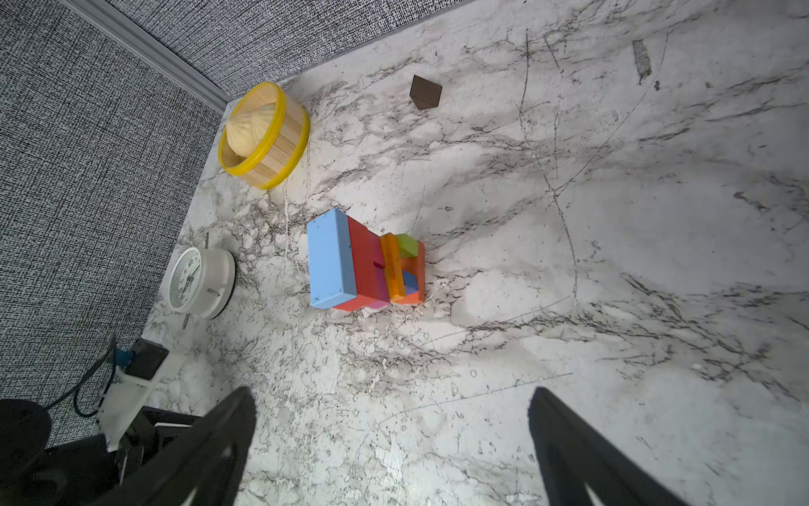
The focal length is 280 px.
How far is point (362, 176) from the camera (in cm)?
39.4
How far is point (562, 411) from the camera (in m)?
0.08
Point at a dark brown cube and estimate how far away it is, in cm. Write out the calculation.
Location: (426, 92)
Endpoints: (410, 90), (440, 97)
Size in pixels = sqrt((440 - 410)^2 + (97 - 90)^2) = 31 px
Real size ≈ 3.9 cm
Distance = focal length * real size / size in pixels = 280 * 3.9 / 31 = 35.2 cm
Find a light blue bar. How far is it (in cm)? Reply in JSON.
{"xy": [325, 258], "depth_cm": 19.2}
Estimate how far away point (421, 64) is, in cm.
39.4
